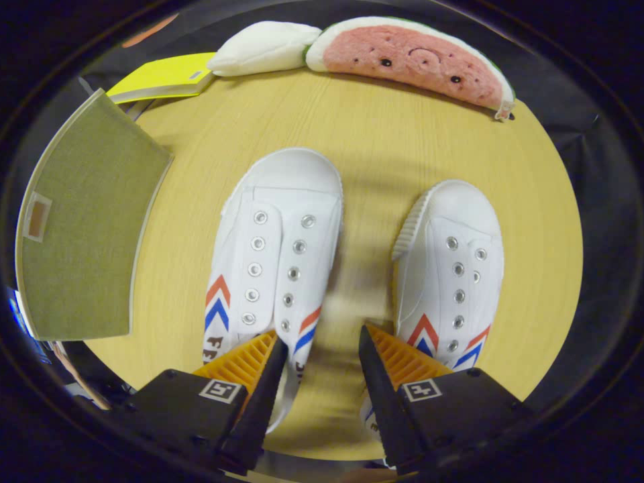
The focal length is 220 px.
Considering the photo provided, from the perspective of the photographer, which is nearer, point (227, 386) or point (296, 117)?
point (227, 386)

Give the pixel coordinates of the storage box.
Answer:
(90, 221)

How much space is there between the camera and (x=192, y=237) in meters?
0.177

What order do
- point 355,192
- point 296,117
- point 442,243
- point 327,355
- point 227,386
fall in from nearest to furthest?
point 227,386 → point 442,243 → point 327,355 → point 355,192 → point 296,117

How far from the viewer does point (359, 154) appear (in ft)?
0.627

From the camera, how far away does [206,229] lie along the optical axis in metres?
0.179

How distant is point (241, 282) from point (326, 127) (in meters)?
0.195

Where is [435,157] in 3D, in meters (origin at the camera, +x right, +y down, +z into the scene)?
(0.119, -0.102, 0.188)

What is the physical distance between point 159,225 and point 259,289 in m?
0.157

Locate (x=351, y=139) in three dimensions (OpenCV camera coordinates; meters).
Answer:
(0.030, -0.121, 0.197)

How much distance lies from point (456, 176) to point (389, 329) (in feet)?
0.594

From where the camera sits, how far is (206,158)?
20.3cm

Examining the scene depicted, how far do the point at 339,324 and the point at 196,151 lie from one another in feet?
0.870

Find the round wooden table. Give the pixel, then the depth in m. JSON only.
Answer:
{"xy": [371, 147], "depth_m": 0.193}

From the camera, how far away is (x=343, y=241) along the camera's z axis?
16.9 centimetres

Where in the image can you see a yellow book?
(168, 76)

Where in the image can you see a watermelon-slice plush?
(412,61)

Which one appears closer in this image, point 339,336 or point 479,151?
point 339,336

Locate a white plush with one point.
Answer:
(265,46)

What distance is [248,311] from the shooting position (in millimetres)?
130

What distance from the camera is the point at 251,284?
0.132 metres

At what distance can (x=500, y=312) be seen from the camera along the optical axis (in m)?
0.141
